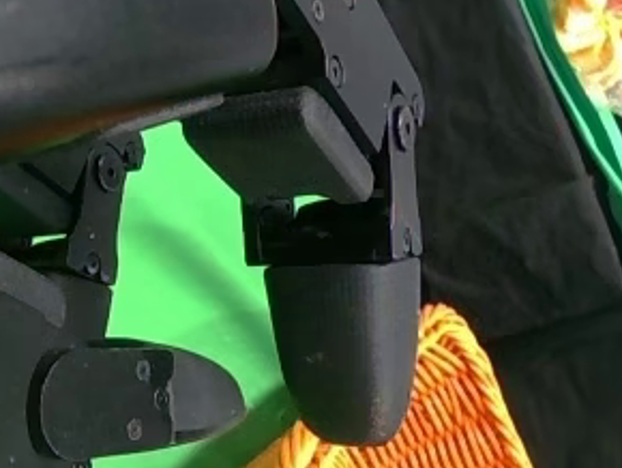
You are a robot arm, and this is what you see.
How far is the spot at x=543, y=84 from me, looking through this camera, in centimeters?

74.8 centimeters.

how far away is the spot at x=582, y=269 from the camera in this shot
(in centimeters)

76.9 centimeters.

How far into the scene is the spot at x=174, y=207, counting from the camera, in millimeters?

387 millimeters.

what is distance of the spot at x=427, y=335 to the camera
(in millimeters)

386 millimeters.

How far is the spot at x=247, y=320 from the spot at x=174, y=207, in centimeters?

6.6 centimeters.

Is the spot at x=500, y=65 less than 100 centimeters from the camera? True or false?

True.

